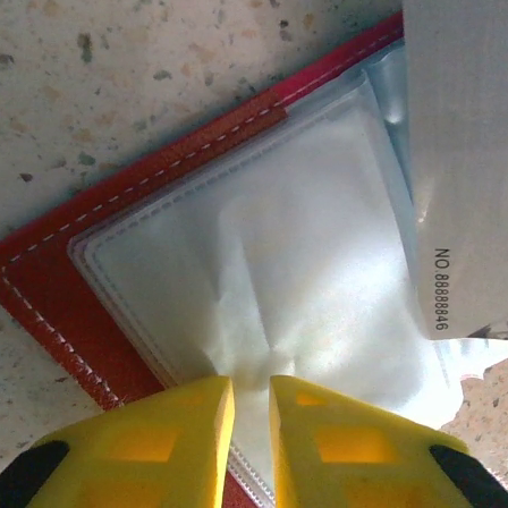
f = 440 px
Question: Starting from the middle of the photo, should the arm slide right or left to touch the pale grey credit card at [491, 134]?
Answer: right

Question: Looking through the wrist camera, on which side of the gripper would you not find the pale grey credit card at [491, 134]: left or right?
Answer: left

Question: A crop window starts centred on the image; to bring it closer to the card holder at [50, 293], should it slide left or right?
Answer: left

Question: In the picture, is moving to the card holder at [50, 293] from the centre a move away from or towards the left edge?
Answer: towards

